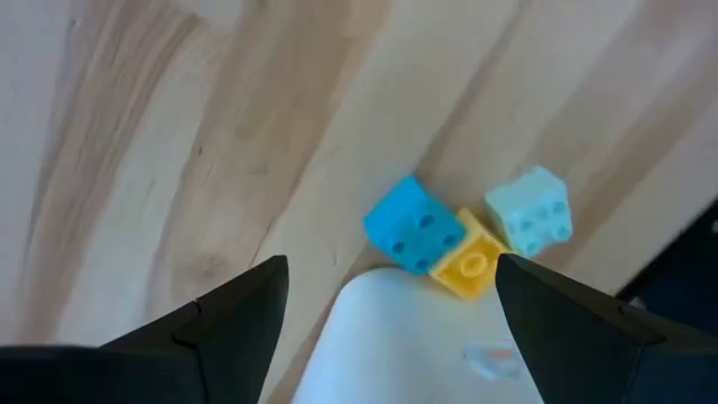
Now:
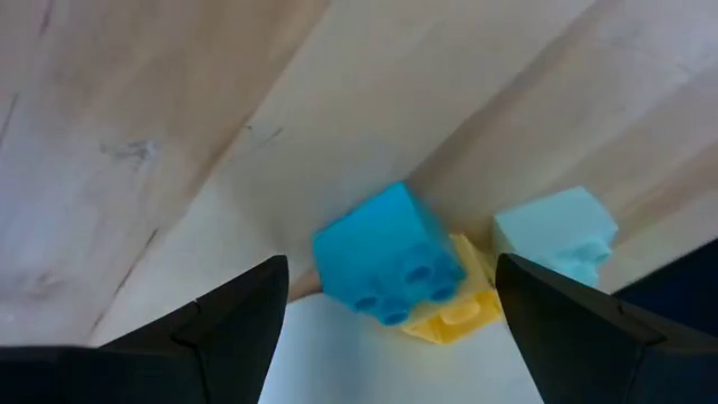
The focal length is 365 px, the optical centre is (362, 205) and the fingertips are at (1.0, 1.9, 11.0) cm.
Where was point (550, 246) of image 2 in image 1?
[526, 208]
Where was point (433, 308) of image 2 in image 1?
[448, 253]
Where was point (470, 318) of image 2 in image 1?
[481, 271]
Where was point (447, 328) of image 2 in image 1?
[466, 280]
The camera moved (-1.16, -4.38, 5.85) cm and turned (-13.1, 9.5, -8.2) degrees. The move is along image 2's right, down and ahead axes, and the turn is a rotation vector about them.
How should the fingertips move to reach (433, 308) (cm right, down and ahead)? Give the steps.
In image 1: (448, 253)
Lens distortion: small
With the camera's turn undone = (448, 253) rotated by (13.1, -9.5, 8.2) degrees = (384, 176)
Disparity in y = 176 − 308 = -132 px
Pixels from centre = 176 − 205 = -29 px
Depth = (focal length × move down − pixels from centre × move ahead) ÷ disparity = (365 × (-4.38) − (-29) × 5.85) ÷ (-132) = (-1598.7 − (-169.65)) ÷ (-132) = -1429.05 ÷ (-132) = 10.8 cm
Right of the camera = (x − centre x) × depth ÷ focal length = (433 − 362) × 10.8 ÷ 365 = 2.1 cm
Down from the camera = (y − centre y) × depth ÷ focal length = (308 − 205) × 10.8 ÷ 365 = 3.0 cm
Offset = (right, down, depth) − fingertips = (2.1, 3.0, 10.8) − (1.0, 1.9, 11.0) = (1.1, 1.1, -0.2) cm
If I closed now, would that point be between the fingertips? maybe
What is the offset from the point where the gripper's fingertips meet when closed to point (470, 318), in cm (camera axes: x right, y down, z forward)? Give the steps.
In image 1: (481, 271)
Lens distortion: small
With the camera's turn undone = (481, 271) rotated by (13.1, -9.5, 8.2) degrees = (411, 197)
Disparity in y = 197 − 318 = -121 px
Pixels from centre = 197 − 205 = -8 px
Depth = (focal length × move down − pixels from centre × move ahead) ÷ disparity = (365 × (-4.38) − (-8) × 5.85) ÷ (-121) = (-1598.7 − (-46.8)) ÷ (-121) = -1551.9 ÷ (-121) = 12.8 cm
Right of the camera = (x − centre x) × depth ÷ focal length = (470 − 362) × 12.8 ÷ 365 = 3.8 cm
Down from the camera = (y − centre y) × depth ÷ focal length = (318 − 205) × 12.8 ÷ 365 = 4.0 cm
Offset = (right, down, depth) − fingertips = (3.8, 4.0, 12.8) − (1.0, 1.9, 11.0) = (2.8, 2.1, 1.8) cm
If I closed now, would that point be between the fingertips? no
